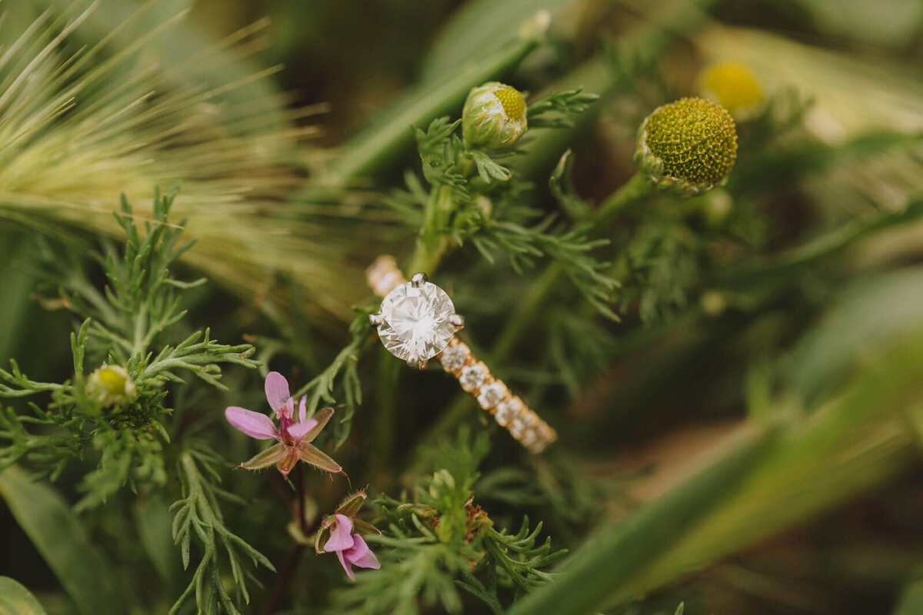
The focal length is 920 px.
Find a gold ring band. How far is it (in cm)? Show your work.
Location: (472, 373)
Endpoints: (373, 263), (544, 447)
Apparent span = √((544 - 373)² + (447 - 263)²) = 251 px
True span ≈ 1.9 cm
Depth = focal length · true span / apparent span = 920 · 1.9 / 251 = 7.0 cm
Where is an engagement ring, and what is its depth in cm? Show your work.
Location: (434, 337)
Endpoints: (368, 269), (544, 448)
Apparent span = √((544 - 368)² + (448 - 269)²) = 251 px
True span ≈ 1.9 cm
Depth = focal length · true span / apparent span = 920 · 1.9 / 251 = 7.0 cm
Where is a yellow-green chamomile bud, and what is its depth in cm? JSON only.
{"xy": [688, 146], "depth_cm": 6.5}
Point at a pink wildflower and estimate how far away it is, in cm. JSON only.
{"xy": [285, 430], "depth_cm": 6.2}
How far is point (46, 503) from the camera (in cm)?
7.6
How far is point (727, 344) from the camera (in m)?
0.103
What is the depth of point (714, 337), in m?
0.102
